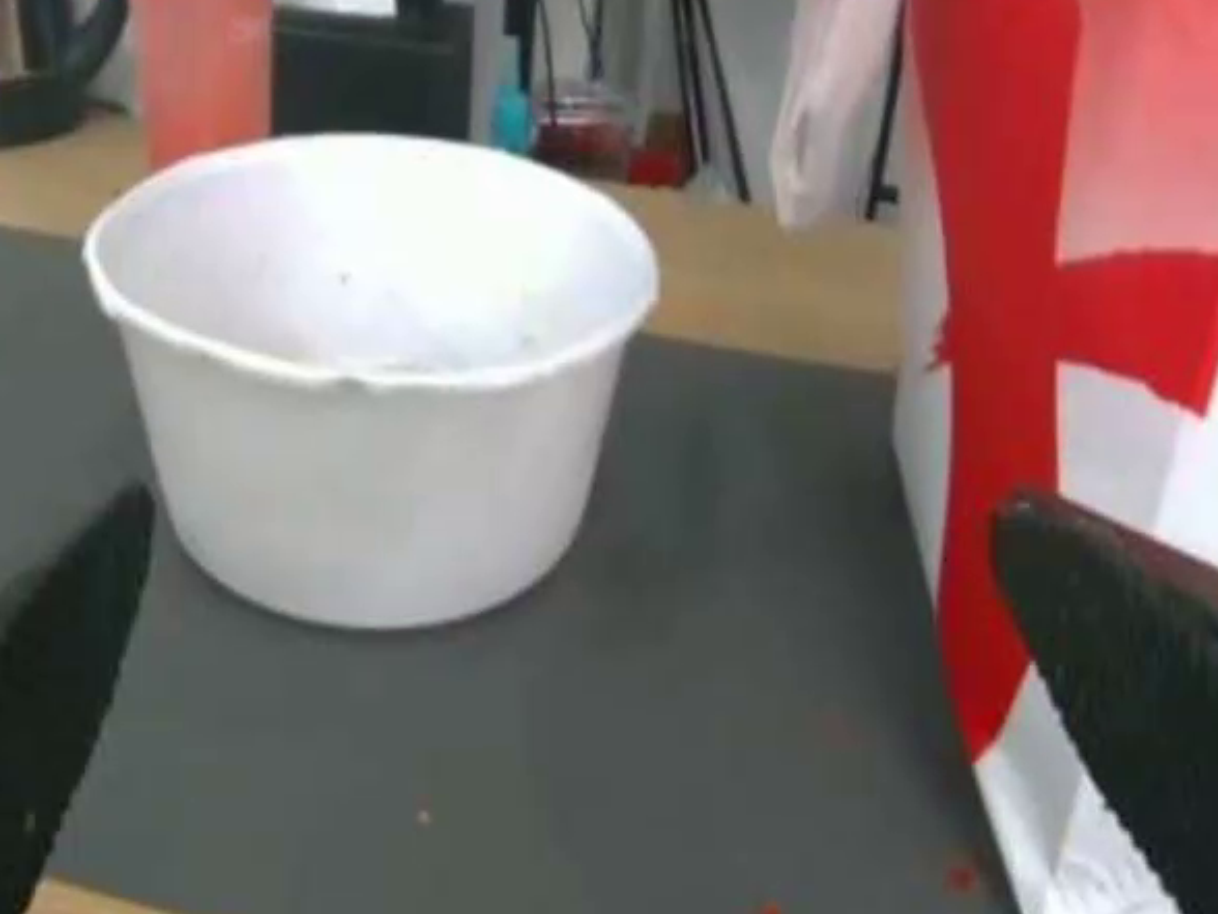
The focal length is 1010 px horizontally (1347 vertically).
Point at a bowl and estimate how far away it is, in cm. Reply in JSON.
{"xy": [375, 326], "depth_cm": 54.0}
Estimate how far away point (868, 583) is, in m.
0.433
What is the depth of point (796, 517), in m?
0.472
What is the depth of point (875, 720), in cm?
36.8
